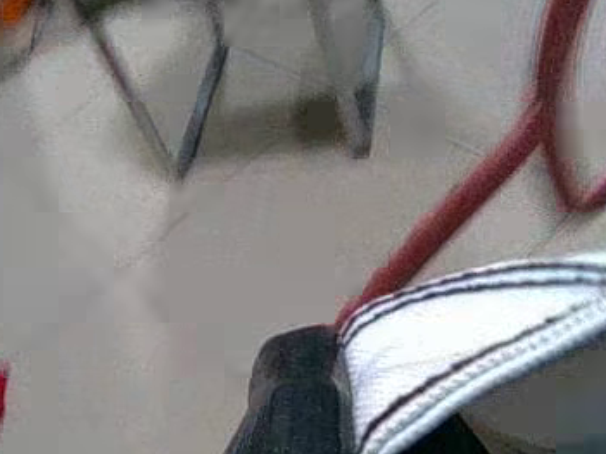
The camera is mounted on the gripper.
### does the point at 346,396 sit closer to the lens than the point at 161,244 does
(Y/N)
Y

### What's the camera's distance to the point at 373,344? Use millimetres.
approximately 81 millimeters

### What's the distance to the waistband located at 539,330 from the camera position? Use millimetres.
approximately 66 millimeters

